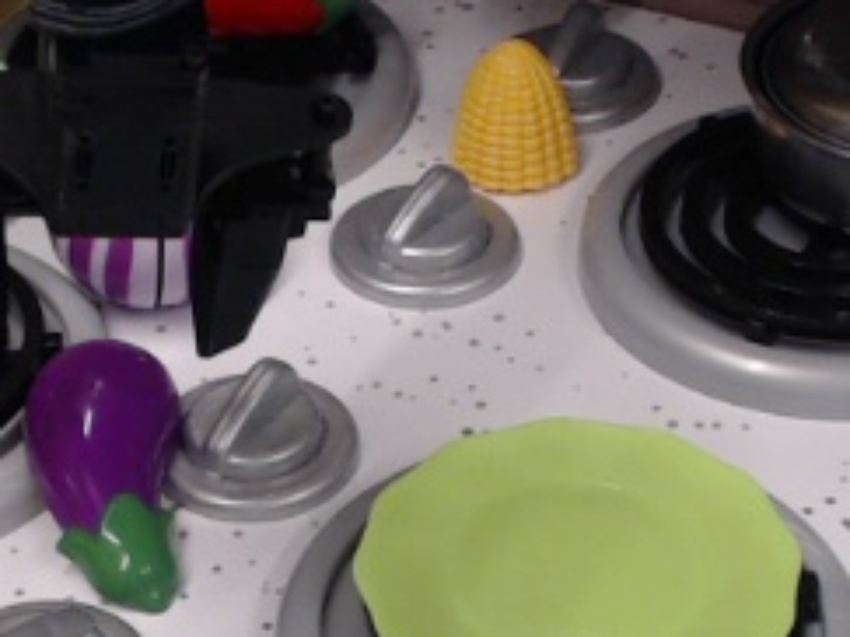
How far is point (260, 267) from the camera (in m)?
0.468
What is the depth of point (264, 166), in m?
0.456
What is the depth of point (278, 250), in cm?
46.5
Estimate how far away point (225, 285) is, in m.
0.472
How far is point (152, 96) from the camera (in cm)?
39.8
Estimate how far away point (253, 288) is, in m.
0.474
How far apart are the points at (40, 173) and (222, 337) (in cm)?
7.1
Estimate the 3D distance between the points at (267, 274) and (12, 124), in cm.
6.6
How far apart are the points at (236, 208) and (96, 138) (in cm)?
5.7
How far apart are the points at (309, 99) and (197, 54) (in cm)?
6.1
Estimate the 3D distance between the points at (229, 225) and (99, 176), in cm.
4.9
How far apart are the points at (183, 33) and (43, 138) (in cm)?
5.2
